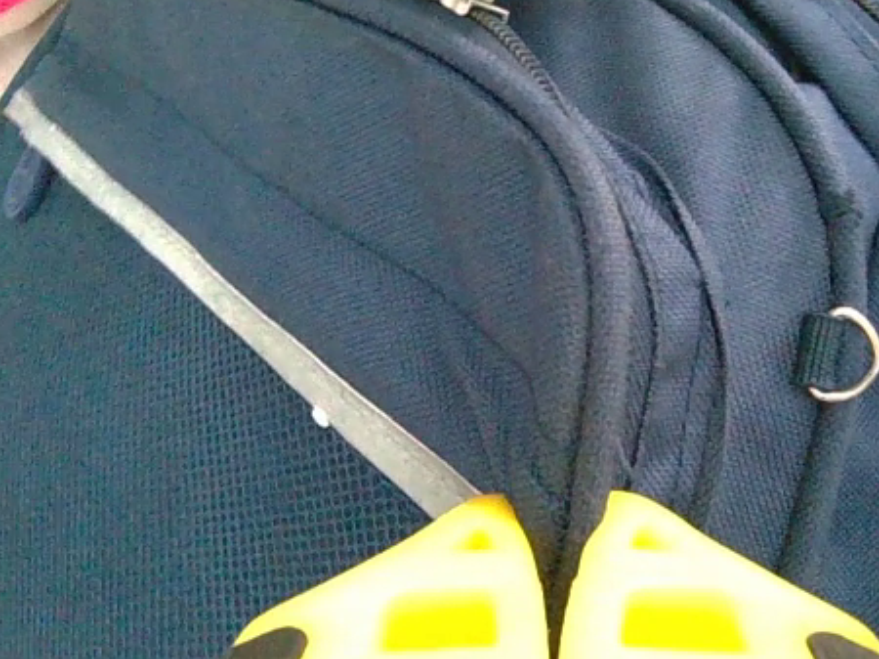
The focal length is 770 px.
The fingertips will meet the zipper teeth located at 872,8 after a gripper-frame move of 61 millimetres right, 52 millimetres up and 87 millimetres forward.
